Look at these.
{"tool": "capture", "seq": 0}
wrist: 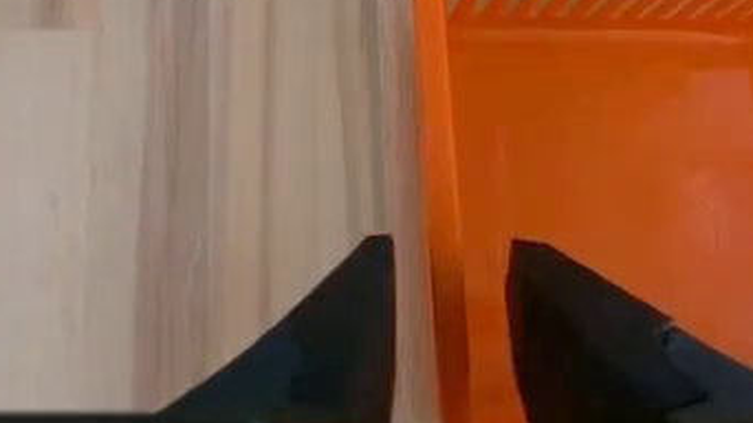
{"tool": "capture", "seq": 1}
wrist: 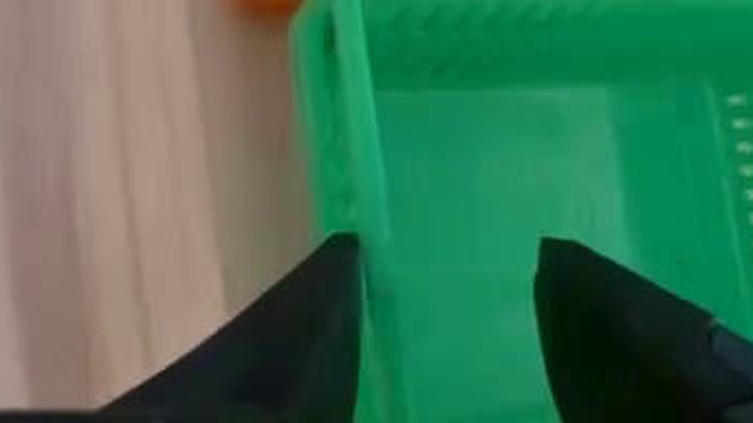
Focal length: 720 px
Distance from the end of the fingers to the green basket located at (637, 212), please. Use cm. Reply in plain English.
Straight-line range from the fingertips to the green basket located at (637, 212): 13.5 cm.
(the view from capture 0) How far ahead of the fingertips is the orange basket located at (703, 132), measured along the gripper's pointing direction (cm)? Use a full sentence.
The forward offset of the orange basket located at (703, 132) from the gripper's fingertips along the tool axis is 8.8 cm.
